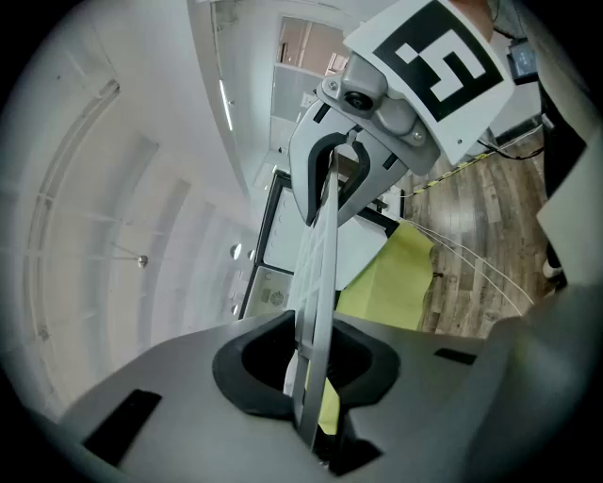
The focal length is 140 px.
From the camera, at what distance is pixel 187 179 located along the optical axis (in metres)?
2.568

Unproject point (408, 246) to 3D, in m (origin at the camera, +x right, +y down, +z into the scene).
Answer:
(0.516, 0.030, 0.595)

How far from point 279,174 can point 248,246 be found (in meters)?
3.471

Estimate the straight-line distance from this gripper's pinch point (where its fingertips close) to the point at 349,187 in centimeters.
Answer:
10.7

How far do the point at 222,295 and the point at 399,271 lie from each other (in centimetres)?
424.5

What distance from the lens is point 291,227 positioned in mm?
503

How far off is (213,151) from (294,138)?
2.283 m

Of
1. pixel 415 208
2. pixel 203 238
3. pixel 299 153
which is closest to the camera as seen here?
pixel 299 153

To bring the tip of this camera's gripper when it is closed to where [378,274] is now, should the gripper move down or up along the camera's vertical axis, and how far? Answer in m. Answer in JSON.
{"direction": "down", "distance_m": 0.089}

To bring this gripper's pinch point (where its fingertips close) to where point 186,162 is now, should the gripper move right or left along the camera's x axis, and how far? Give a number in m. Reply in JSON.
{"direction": "left", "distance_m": 2.037}

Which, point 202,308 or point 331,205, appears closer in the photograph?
point 331,205

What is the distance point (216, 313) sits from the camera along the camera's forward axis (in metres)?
3.494

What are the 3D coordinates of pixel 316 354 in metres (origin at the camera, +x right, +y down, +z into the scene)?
(0.007, 0.058, 0.061)

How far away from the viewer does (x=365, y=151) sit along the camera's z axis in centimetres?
9.7

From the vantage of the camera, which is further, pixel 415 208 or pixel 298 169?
pixel 415 208

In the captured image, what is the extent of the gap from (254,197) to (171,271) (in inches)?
109.18

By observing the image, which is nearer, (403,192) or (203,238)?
(403,192)

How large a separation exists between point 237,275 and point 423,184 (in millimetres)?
4199

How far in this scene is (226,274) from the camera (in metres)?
3.616

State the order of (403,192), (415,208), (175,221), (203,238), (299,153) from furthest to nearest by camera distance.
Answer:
(203,238) → (175,221) → (403,192) → (415,208) → (299,153)

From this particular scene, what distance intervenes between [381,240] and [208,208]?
163.11 inches

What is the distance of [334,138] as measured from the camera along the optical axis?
9.7cm

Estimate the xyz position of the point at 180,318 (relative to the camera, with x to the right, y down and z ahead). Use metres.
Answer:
(-3.333, 2.151, 2.926)

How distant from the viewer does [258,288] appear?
836 mm

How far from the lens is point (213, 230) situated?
3536 mm

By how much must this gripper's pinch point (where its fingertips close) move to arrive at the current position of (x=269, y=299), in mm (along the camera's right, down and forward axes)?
(-205, 315, 728)

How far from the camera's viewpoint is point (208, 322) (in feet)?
11.853
